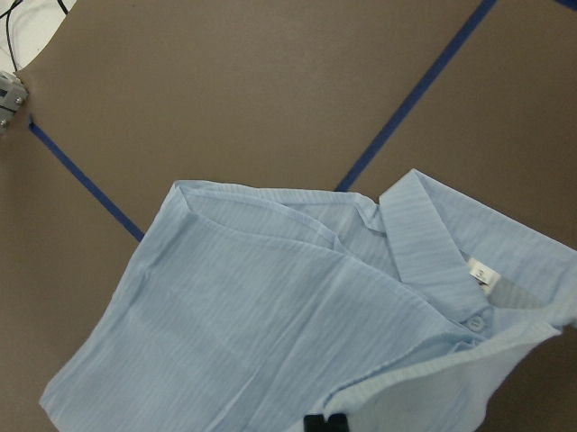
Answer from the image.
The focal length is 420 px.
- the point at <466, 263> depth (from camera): 0.331 m
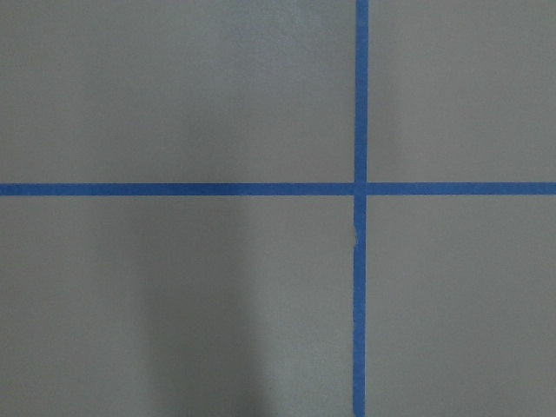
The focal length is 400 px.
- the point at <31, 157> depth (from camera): 0.323 m
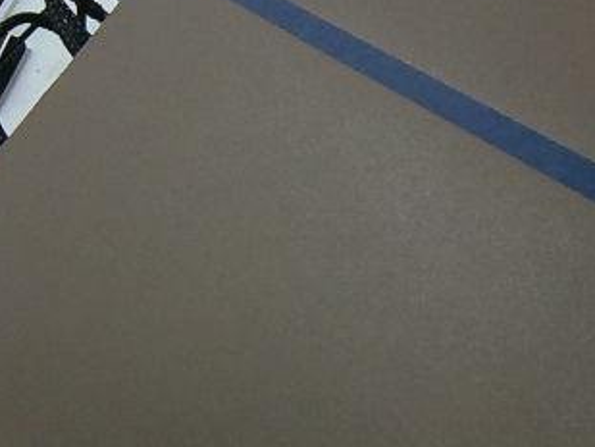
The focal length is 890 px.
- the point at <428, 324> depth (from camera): 0.244 m
